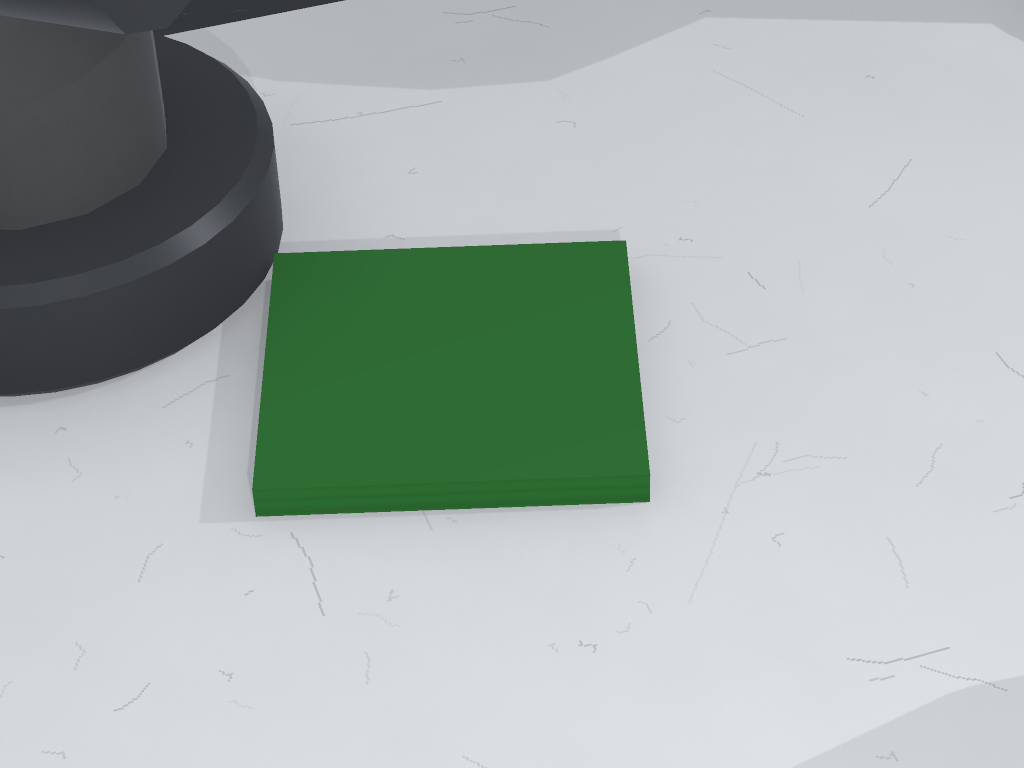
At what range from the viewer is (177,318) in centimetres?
59.8

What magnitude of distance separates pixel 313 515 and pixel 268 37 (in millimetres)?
223

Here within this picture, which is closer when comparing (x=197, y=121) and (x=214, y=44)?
(x=197, y=121)

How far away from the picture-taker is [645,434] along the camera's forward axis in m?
0.566

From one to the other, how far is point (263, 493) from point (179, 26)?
1.527m

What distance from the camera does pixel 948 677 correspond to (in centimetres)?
51.3

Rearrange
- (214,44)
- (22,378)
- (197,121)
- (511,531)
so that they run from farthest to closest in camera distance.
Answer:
(214,44), (197,121), (22,378), (511,531)

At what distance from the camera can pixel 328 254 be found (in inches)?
24.66

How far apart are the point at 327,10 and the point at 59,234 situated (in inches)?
7.07

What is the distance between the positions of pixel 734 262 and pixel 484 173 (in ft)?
0.269

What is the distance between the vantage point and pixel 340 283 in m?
0.616

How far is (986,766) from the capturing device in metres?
0.494

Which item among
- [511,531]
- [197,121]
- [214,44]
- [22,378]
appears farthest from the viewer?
[214,44]

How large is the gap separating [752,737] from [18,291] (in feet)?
0.698

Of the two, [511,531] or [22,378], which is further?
[22,378]

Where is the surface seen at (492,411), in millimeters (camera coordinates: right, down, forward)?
(-5, 7, 574)

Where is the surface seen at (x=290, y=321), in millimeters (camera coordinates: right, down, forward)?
(-57, -16, 604)

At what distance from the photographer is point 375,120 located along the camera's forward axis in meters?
0.692

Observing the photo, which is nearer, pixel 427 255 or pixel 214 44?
pixel 427 255

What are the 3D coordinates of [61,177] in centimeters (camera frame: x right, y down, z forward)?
(-11.4, -5.2, 59.0)

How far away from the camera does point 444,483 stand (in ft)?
1.820

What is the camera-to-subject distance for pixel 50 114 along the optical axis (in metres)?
0.578

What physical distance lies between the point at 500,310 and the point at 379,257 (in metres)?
0.041
